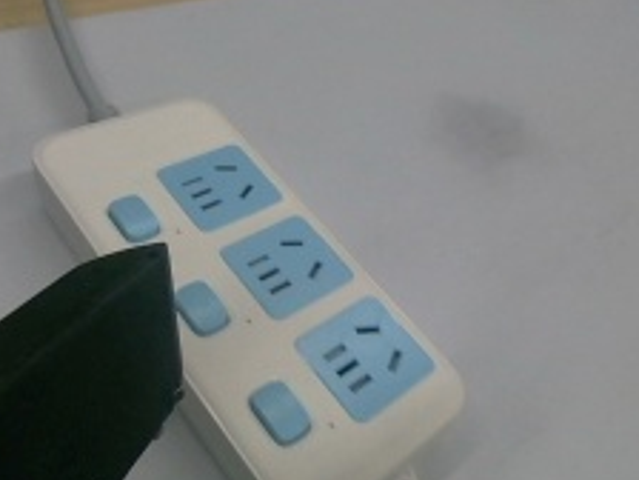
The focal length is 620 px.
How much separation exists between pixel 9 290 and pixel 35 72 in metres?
0.12

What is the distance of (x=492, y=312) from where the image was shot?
0.829 ft

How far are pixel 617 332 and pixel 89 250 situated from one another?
21.1 cm

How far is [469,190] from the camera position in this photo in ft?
0.98

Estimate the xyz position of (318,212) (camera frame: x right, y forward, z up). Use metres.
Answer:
(0.000, 0.274, 0.012)

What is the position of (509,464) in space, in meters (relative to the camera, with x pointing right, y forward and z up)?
(0.067, 0.212, -0.079)

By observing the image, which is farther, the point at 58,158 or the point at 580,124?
the point at 580,124

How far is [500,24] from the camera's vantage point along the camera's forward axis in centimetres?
40.2

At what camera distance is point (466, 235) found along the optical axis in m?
0.28

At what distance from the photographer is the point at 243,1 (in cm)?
36.5

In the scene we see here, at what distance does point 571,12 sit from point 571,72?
0.08 m

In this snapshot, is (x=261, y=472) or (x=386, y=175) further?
(x=386, y=175)

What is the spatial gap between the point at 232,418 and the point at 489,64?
0.911 ft

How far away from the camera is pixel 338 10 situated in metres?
0.38

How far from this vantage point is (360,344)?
20.3 centimetres

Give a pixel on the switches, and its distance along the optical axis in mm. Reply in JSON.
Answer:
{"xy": [198, 307], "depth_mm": 202}

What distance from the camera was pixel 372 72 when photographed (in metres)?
0.34

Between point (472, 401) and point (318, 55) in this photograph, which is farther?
point (318, 55)
